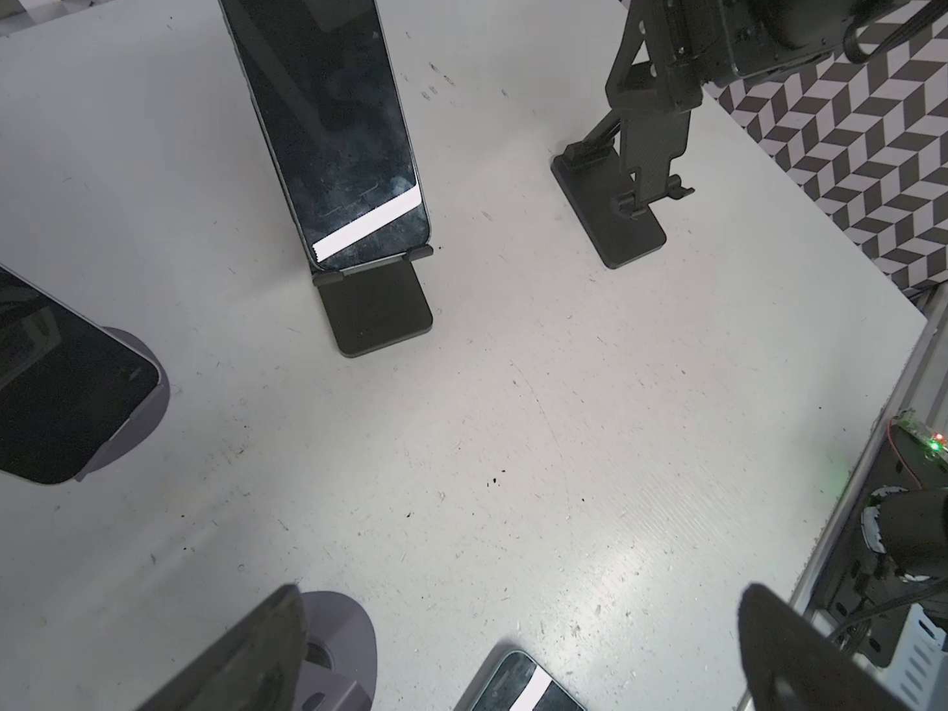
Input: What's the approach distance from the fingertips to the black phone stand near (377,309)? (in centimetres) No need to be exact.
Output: 24
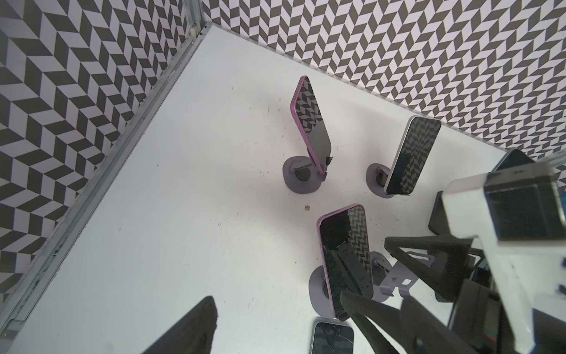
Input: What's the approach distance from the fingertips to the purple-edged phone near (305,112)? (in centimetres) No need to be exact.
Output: 26
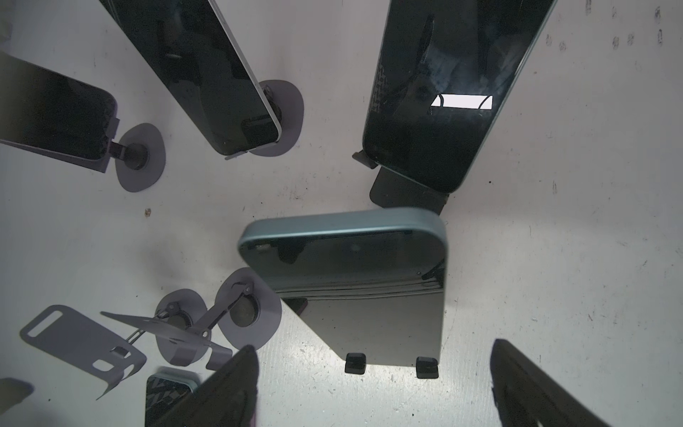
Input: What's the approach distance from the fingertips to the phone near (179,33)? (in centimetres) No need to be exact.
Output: 15
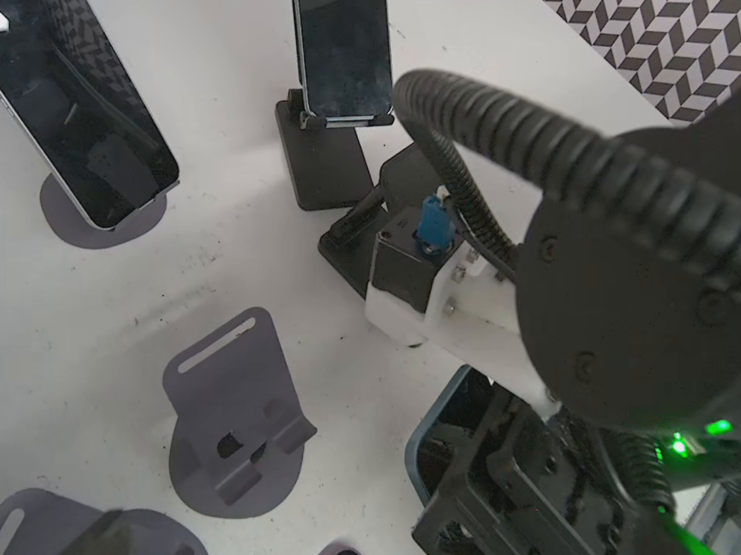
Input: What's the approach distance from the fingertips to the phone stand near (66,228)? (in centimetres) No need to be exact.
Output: 27
